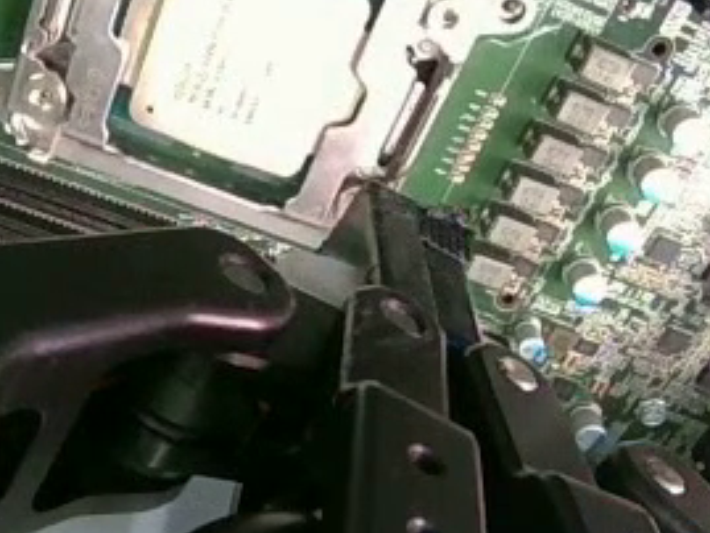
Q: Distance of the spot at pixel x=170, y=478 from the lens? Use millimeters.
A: Its depth is about 107 millimetres.
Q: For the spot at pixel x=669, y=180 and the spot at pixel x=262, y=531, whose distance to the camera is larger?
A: Probably the spot at pixel x=669, y=180.
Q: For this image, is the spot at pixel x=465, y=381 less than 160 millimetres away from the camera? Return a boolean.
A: True
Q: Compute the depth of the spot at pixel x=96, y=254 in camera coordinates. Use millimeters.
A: About 100 millimetres.
